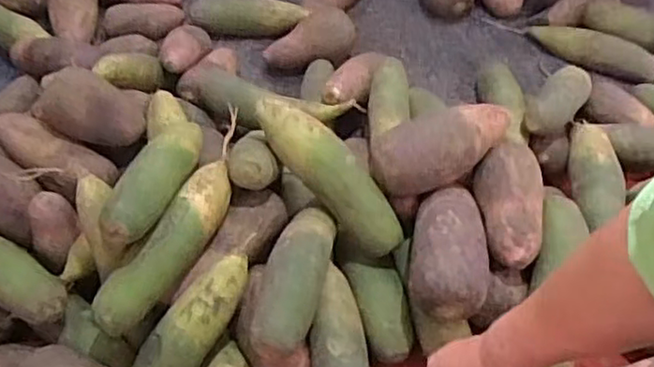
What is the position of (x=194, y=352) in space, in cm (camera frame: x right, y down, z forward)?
(-12.7, 16.2, 63.4)

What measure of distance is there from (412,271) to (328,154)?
0.148m

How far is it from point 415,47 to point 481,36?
0.114 metres

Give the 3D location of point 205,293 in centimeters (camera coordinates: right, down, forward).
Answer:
(-11.7, 10.6, 63.6)

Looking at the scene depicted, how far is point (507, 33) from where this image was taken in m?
1.082

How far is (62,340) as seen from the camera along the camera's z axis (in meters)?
0.681

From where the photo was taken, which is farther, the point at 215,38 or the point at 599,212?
the point at 215,38

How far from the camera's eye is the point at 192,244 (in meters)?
0.660

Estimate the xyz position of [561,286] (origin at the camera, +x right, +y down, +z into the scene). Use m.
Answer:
(0.142, 0.062, 0.401)

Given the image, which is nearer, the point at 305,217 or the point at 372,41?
the point at 305,217

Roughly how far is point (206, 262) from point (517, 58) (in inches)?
24.36

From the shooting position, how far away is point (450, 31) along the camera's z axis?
3.575ft

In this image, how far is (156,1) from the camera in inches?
42.75

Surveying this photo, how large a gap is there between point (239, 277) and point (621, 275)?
0.388m

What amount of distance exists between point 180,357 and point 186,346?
1.3 centimetres

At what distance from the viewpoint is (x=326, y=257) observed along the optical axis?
0.678 m

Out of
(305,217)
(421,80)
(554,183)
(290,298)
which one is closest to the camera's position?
(290,298)

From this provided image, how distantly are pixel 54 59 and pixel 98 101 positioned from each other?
7.42 inches

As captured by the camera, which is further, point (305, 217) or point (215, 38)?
point (215, 38)

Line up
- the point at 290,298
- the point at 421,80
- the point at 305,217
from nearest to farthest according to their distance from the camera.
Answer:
the point at 290,298 → the point at 305,217 → the point at 421,80

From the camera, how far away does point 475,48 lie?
105.3cm

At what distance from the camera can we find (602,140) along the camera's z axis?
799 millimetres

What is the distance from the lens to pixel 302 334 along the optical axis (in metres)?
0.626
